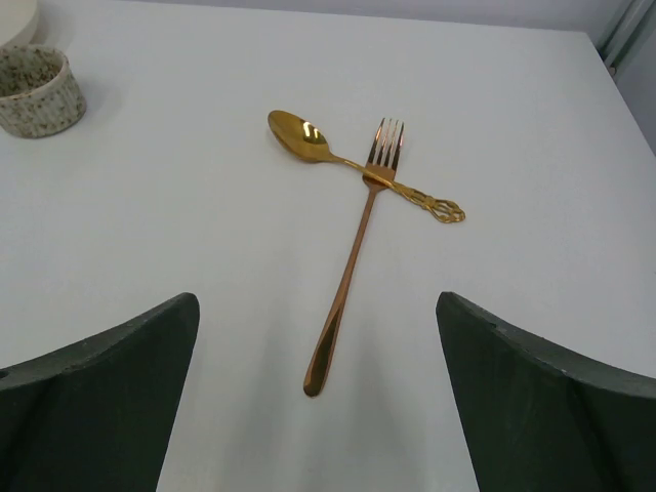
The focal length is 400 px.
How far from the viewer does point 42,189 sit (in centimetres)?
28.6

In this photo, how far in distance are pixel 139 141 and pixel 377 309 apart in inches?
9.01

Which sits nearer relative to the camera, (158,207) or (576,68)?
(158,207)

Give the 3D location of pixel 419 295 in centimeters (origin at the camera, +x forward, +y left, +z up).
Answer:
(25.0, -5.7, -2.9)

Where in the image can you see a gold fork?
(354,256)

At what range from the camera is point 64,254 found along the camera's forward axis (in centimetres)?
25.6

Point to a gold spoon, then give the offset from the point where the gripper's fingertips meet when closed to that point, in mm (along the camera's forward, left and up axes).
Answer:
(297, 135), offset (151, 19, 105)

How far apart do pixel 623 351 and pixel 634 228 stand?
0.103 m

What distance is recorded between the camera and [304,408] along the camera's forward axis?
211 millimetres

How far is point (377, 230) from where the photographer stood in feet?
0.911

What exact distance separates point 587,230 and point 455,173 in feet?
0.332

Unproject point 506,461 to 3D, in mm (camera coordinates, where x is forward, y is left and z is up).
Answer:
(97, -44, -52)

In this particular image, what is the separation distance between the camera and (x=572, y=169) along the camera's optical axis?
1.043 ft

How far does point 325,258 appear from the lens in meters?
0.263

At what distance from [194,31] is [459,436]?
1.422 feet

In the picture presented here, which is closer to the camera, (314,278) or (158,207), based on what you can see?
(314,278)

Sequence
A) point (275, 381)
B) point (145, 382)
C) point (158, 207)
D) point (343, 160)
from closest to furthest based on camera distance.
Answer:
point (145, 382) < point (275, 381) < point (158, 207) < point (343, 160)

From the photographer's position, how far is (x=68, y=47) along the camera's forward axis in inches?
15.19

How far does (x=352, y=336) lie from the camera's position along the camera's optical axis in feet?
0.768
